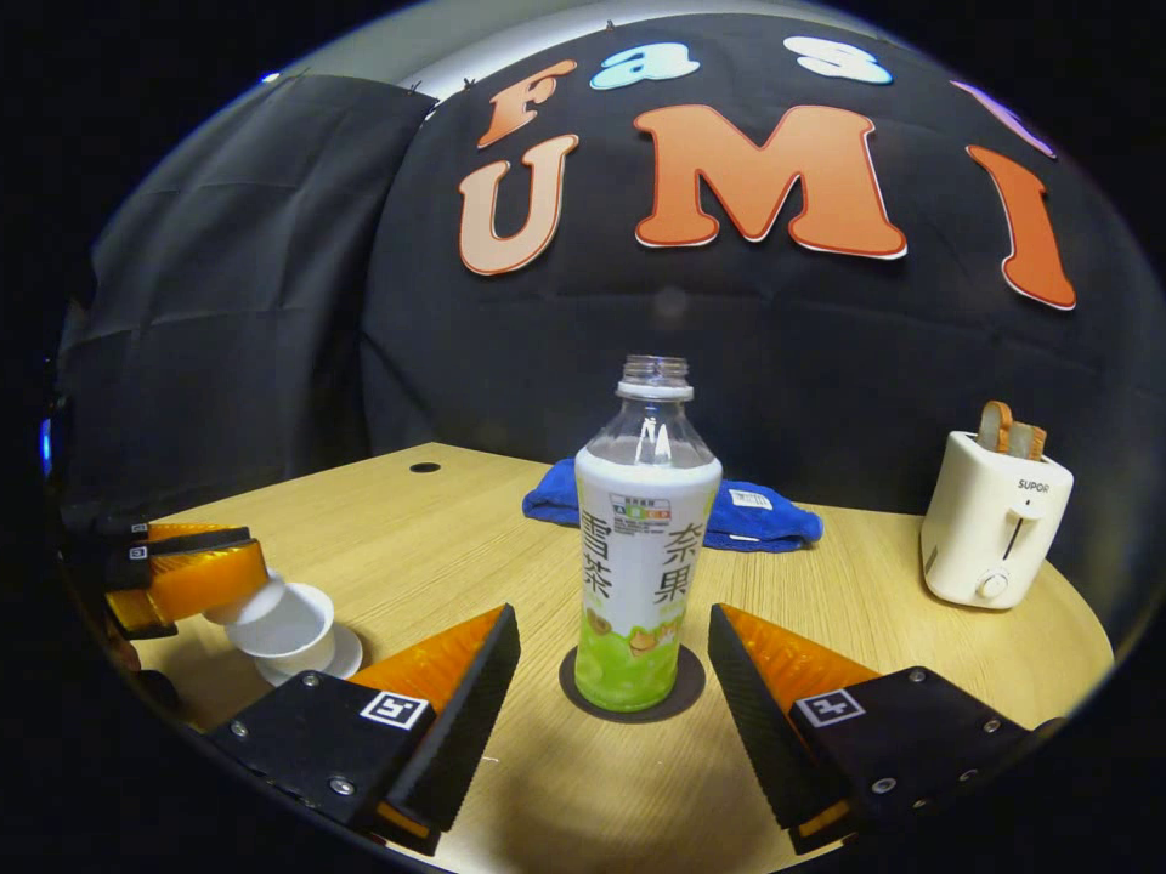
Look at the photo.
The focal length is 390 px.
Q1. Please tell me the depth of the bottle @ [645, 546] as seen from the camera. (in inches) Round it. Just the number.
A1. 5

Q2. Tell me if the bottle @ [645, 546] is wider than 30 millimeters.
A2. Yes

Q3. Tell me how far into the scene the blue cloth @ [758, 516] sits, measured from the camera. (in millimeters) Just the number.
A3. 382

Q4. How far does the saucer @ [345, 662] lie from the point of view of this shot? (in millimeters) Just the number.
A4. 164

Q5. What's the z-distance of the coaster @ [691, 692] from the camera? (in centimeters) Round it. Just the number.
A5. 18

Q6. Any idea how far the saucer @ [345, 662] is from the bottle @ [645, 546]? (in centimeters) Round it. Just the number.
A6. 21

